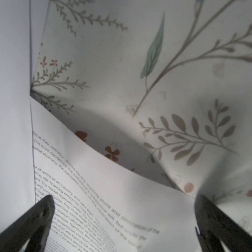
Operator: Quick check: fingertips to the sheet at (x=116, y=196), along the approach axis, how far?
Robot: 15 millimeters
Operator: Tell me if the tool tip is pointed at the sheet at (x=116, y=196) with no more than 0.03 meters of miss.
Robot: Yes
